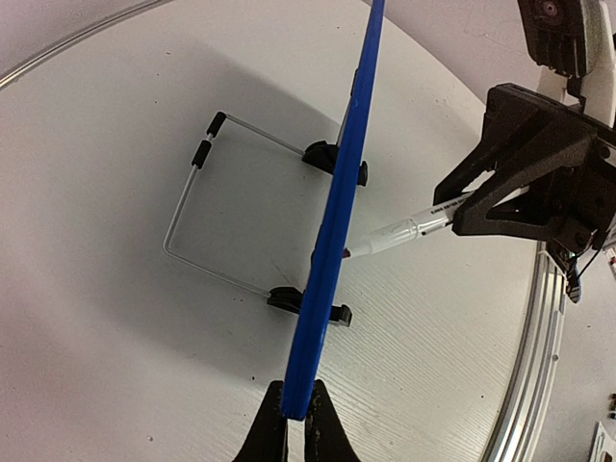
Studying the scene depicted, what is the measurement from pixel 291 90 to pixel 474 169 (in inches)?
11.63

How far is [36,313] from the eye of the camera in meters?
0.20

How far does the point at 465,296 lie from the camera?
359mm

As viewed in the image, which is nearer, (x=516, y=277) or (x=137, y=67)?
(x=137, y=67)

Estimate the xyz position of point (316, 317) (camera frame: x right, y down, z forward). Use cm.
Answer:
(0.3, 1.9, 6.6)

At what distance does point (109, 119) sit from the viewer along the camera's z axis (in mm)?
281

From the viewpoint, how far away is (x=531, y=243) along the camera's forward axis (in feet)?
1.53

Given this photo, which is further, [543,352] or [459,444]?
[543,352]

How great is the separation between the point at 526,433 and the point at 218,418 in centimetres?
40.4

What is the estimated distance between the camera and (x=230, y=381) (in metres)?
0.24

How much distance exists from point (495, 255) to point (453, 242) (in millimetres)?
90

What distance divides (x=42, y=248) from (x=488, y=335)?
0.49 meters

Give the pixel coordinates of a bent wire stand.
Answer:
[182,205]

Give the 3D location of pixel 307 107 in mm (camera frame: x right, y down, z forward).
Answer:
(9, -142, 380)

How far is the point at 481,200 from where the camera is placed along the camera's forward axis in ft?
0.41

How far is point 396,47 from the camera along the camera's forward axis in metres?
0.54

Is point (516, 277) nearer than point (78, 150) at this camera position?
No

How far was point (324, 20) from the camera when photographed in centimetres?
48.4
